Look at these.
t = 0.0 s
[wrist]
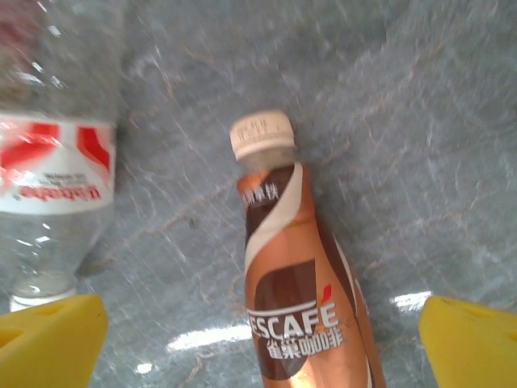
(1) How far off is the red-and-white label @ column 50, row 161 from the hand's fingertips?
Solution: Approx. 5.0 inches.
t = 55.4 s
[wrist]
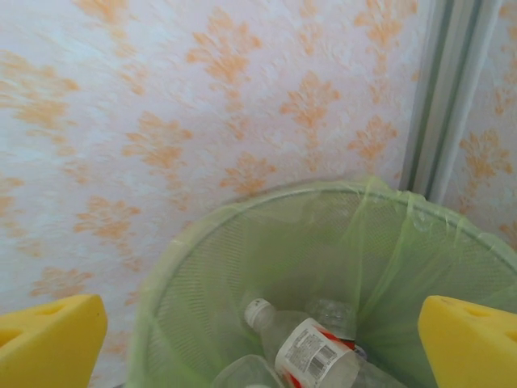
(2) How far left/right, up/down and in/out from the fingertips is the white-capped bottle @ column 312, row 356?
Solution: Right: 1.7 inches / down: 6.8 inches / forward: 4.4 inches.
